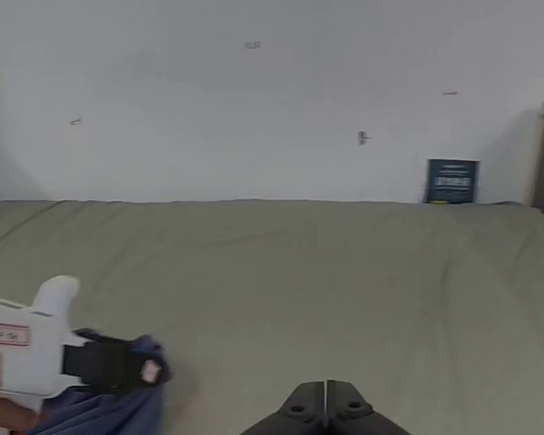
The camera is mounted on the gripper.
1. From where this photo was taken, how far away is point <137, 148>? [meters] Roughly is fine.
Looks like 1.22 m.
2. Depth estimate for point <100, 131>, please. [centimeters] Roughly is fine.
Maybe 121 cm.
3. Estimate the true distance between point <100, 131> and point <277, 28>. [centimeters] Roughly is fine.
~69 cm
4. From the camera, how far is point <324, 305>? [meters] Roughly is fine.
The depth is 0.62 m.
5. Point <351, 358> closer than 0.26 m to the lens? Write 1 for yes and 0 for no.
0
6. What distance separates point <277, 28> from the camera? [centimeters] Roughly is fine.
103 cm, roughly.
